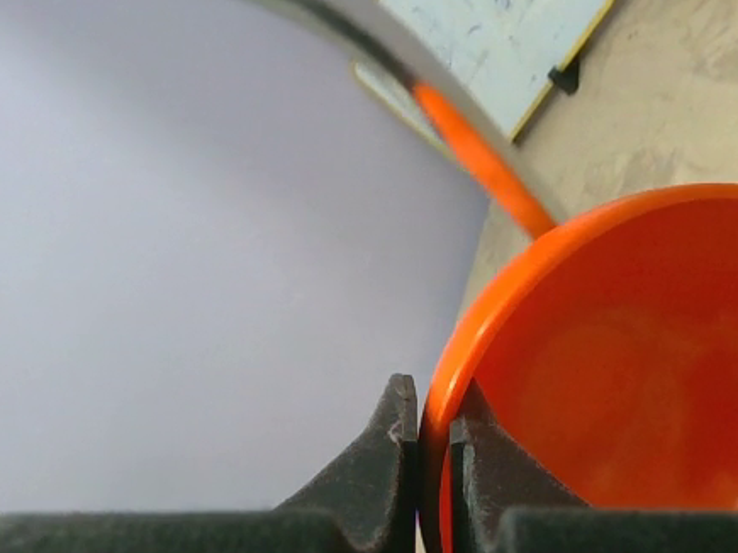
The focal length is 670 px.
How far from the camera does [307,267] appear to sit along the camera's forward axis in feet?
2.748

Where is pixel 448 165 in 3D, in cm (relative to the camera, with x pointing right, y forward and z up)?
(10.2, 85.0, 14.0)

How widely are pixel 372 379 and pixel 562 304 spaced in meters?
0.711

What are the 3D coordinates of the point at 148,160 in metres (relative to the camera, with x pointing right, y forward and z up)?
(-0.253, 0.808, 0.133)

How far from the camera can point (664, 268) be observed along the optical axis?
151mm

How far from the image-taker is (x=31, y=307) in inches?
31.50

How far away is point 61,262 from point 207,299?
6.51 inches

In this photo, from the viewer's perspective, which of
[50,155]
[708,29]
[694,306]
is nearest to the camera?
[694,306]

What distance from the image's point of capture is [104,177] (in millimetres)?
803

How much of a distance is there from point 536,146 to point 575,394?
0.583 metres

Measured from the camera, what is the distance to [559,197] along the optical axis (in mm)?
615

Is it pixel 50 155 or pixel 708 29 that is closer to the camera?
pixel 708 29

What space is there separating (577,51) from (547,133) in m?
0.084

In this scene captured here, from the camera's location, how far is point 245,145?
0.820m

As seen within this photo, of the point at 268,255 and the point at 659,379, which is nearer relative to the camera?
the point at 659,379

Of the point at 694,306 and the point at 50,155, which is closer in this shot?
the point at 694,306

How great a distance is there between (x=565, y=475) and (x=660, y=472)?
0.027 meters

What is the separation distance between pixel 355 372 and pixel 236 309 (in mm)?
166

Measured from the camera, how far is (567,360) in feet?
0.541

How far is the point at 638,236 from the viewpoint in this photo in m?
0.142

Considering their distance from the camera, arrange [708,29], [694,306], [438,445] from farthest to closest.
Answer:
1. [708,29]
2. [694,306]
3. [438,445]

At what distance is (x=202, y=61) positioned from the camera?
0.808 m

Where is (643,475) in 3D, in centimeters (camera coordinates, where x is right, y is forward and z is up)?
(7.3, 16.8, -5.3)
